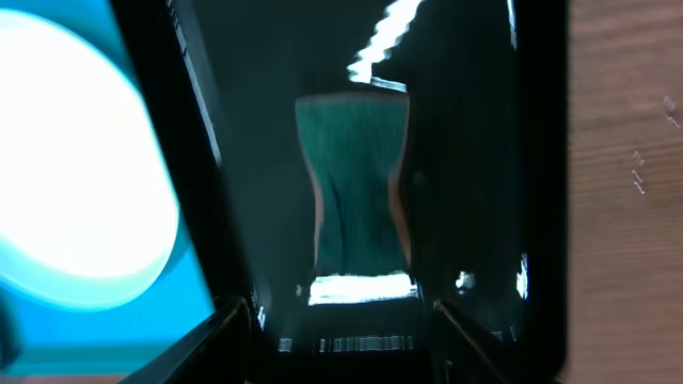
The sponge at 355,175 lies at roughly 7.0 inches from the camera.
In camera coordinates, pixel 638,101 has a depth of 6.7 inches.
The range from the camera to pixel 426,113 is 7.2 inches.
